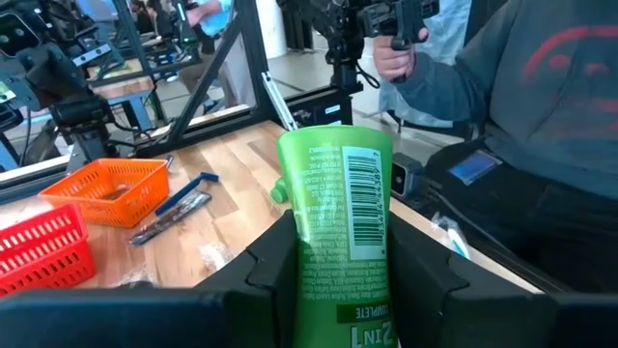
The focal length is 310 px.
I'd like to know the distance between the bright green tube at (335, 158) and the barcode label at (361, 159). (in centimeters)
About 0.8 centimetres
Before I go further, how long is the barcode label at (361, 159) in centimeters?
About 3.2 centimetres
